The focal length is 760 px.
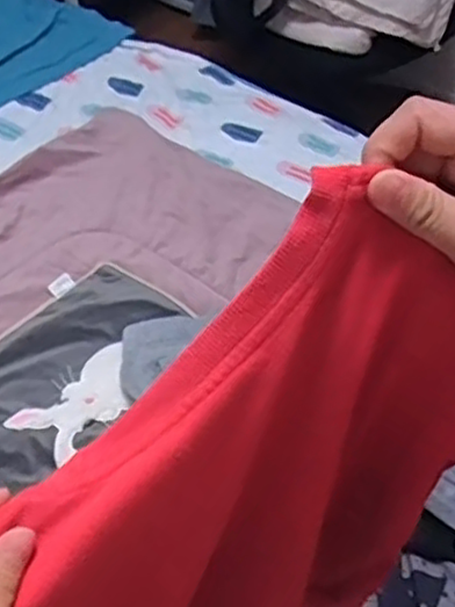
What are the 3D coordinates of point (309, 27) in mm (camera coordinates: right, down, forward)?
(183, -619, 1717)

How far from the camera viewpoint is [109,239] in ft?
3.997

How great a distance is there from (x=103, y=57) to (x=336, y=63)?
63.1 cm

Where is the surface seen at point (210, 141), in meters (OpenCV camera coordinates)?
(-0.030, -0.295, 1.392)

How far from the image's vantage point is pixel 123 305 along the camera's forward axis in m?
1.112

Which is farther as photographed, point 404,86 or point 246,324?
point 404,86

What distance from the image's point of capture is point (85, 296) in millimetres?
1117

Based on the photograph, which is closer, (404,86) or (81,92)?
(81,92)

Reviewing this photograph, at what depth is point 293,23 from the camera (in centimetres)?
172.0

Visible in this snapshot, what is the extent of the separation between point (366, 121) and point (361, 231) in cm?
199.9

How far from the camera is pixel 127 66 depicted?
5.062 feet

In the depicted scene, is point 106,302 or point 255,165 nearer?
point 106,302

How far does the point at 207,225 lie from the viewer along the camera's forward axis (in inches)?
48.51

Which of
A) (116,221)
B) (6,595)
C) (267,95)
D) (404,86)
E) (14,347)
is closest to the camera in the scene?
(6,595)

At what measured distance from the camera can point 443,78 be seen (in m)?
1.995

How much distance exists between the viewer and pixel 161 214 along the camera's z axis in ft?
4.102

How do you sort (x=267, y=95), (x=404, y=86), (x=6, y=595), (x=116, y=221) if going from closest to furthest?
(x=6, y=595)
(x=116, y=221)
(x=267, y=95)
(x=404, y=86)

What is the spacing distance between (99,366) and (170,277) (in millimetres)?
193

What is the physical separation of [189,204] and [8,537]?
989mm

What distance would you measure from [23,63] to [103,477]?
132.4cm

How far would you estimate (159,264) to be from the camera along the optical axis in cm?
118.6

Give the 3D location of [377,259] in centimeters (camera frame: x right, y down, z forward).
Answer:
(6.2, -1.8, 31.5)

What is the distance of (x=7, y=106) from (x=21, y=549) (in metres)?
1.293
